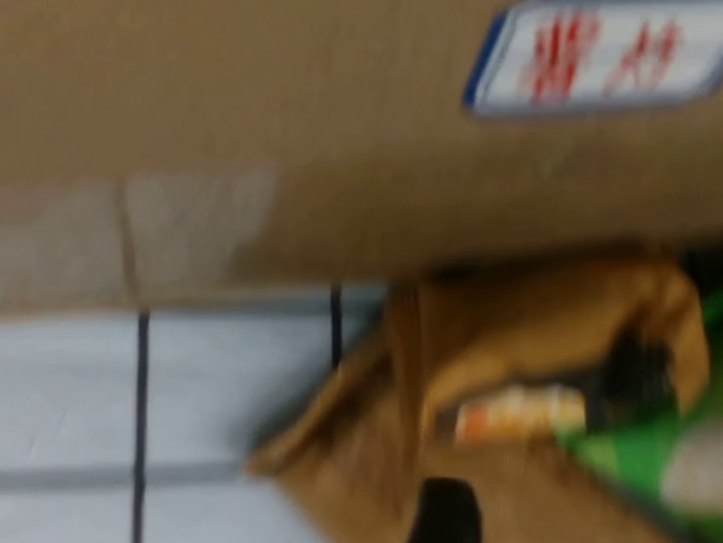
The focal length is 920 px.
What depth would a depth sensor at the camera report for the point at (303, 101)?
13 centimeters.

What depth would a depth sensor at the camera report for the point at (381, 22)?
11 centimeters.

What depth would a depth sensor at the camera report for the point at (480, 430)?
21 centimeters.

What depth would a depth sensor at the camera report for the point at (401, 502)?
21 centimeters.

